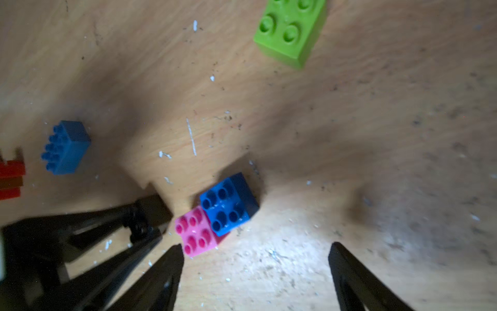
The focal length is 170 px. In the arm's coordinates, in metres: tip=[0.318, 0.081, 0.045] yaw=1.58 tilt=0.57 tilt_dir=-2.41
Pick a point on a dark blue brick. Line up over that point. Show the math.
Dark blue brick: pixel (230, 205)
Where the gripper would land: (271, 224)
Offset right in the image ≈ -0.025 m
Offset up in the image ≈ 0.015 m
Image right, in the arm's axes = (cos(yaw), sin(yaw)) = (cos(1.58), sin(1.58)) = (-0.009, 1.000)
Image up, in the arm's axes = (-sin(yaw), cos(yaw)) = (-1.000, -0.009)
Move = offset right × image right + offset up × image up = -0.025 × (-0.009, 1.000) + 0.015 × (-1.000, -0.009) = (-0.015, -0.025) m
Target = tip + move = (0.318, 0.081) + (-0.015, -0.025) = (0.303, 0.056) m
Length of the move = √((-0.015)² + (-0.025)²) = 0.029 m
Already lined up (within 0.02 m)? 0.029 ≥ 0.02, so no
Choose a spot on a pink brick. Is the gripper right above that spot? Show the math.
Pink brick: pixel (192, 225)
Where the gripper would land: (271, 224)
Offset right in the image ≈ -0.060 m
Offset up in the image ≈ -0.004 m
Image right, in the arm's axes = (cos(yaw), sin(yaw)) = (cos(1.58), sin(1.58)) = (-0.009, 1.000)
Image up, in the arm's axes = (-sin(yaw), cos(yaw)) = (-1.000, -0.009)
Move = offset right × image right + offset up × image up = -0.060 × (-0.009, 1.000) + (-0.004) × (-1.000, -0.009) = (0.005, -0.060) m
Target = tip + move = (0.318, 0.081) + (0.005, -0.060) = (0.323, 0.021) m
Length of the move = √(0.005² + (-0.060)²) = 0.060 m
Lined up (within 0.02 m)? 0.060 ≥ 0.02, so no
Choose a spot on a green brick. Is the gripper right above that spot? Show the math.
Green brick: pixel (292, 21)
Where the gripper would land: (271, 224)
Offset right in the image ≈ 0.016 m
Offset up in the image ≈ 0.120 m
Image right, in the arm's axes = (cos(yaw), sin(yaw)) = (cos(1.58), sin(1.58)) = (-0.009, 1.000)
Image up, in the arm's axes = (-sin(yaw), cos(yaw)) = (-1.000, -0.009)
Move = offset right × image right + offset up × image up = 0.016 × (-0.009, 1.000) + 0.120 × (-1.000, -0.009) = (-0.120, 0.015) m
Target = tip + move = (0.318, 0.081) + (-0.120, 0.015) = (0.198, 0.096) m
Length of the move = √((-0.120)² + 0.015²) = 0.121 m
Lined up (within 0.02 m)? 0.121 ≥ 0.02, so no
